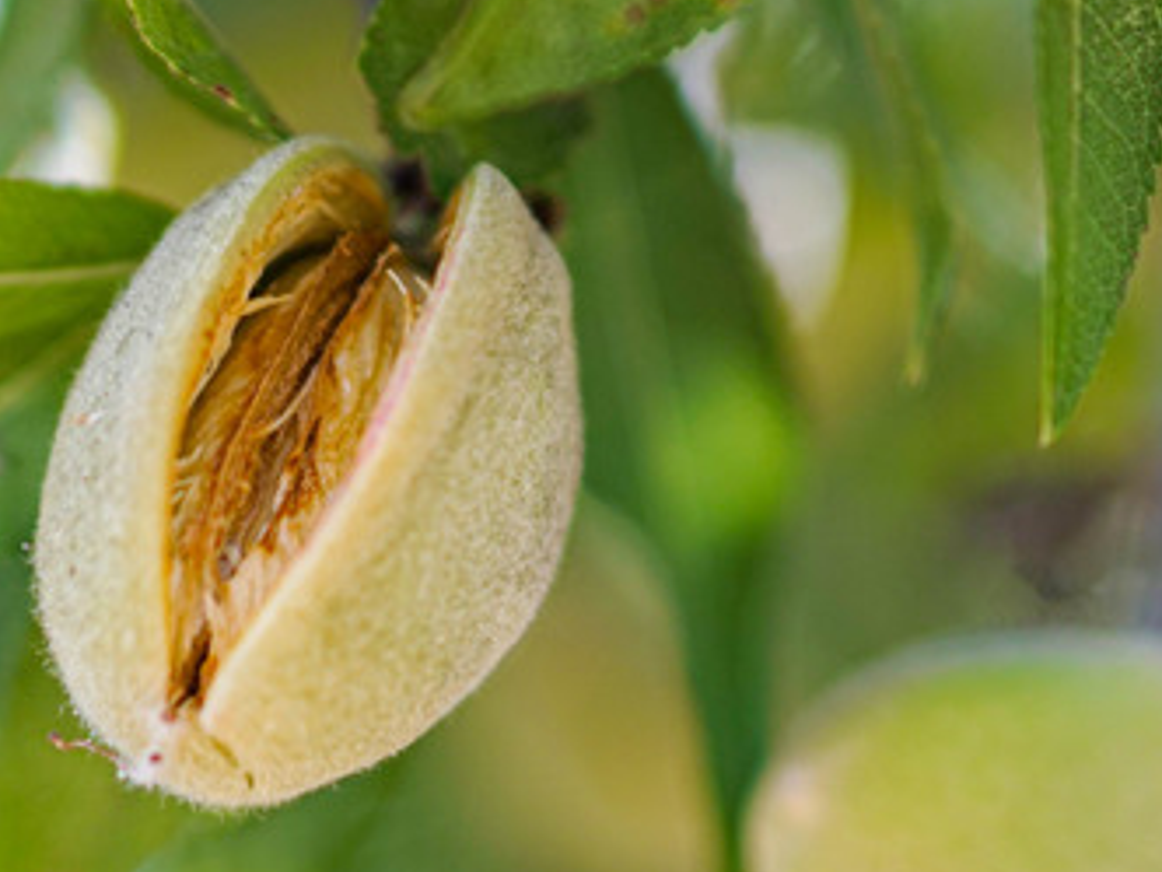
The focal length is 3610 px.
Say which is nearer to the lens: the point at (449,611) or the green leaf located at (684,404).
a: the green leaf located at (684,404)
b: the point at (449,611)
b
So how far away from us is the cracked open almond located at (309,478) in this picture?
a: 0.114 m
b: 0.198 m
b
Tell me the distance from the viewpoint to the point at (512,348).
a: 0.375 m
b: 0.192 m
b
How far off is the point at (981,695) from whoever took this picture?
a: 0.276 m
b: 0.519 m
a
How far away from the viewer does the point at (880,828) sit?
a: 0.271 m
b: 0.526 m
a
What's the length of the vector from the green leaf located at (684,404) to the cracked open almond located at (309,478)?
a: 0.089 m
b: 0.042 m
a
